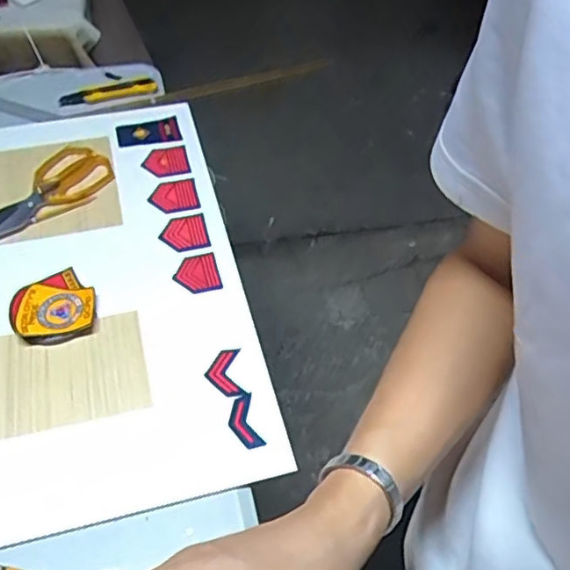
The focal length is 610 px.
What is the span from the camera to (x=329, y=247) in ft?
6.037

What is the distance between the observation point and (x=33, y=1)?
1.247m

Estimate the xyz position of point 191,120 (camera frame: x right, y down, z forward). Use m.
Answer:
(-0.157, -0.278, 1.027)

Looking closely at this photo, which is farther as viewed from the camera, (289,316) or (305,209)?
(305,209)

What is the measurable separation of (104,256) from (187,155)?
0.244 m

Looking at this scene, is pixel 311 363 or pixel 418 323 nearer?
pixel 418 323

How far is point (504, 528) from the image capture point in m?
0.383

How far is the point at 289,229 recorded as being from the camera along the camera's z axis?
1947 millimetres

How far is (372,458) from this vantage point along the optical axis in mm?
348

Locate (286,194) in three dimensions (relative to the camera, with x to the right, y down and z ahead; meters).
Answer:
(0.005, -0.293, 1.974)

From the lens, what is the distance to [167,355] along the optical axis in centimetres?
74.8

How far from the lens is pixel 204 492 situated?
65.0cm

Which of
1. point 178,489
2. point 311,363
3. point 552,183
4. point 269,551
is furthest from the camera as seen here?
point 311,363

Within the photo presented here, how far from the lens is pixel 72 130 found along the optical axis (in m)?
0.985

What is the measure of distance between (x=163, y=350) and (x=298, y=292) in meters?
0.971

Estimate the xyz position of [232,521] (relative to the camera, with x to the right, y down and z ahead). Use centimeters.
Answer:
(-5.5, 24.7, 64.1)

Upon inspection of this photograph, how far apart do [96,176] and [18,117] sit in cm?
21.2

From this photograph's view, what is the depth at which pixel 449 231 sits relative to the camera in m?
1.868

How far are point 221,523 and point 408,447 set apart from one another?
1.151 ft

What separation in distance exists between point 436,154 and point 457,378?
5.66 inches

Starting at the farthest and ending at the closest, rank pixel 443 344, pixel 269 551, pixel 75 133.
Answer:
pixel 75 133
pixel 443 344
pixel 269 551

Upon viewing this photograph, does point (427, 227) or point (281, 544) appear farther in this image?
point (427, 227)

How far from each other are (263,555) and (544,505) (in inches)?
5.96
